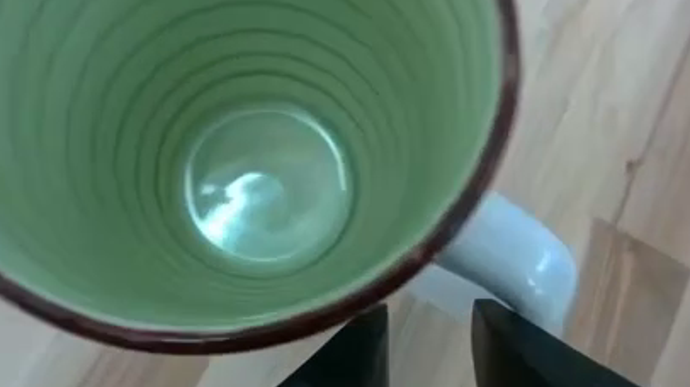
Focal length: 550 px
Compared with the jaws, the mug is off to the left.
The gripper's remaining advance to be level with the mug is 5 cm.
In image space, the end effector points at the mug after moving up.
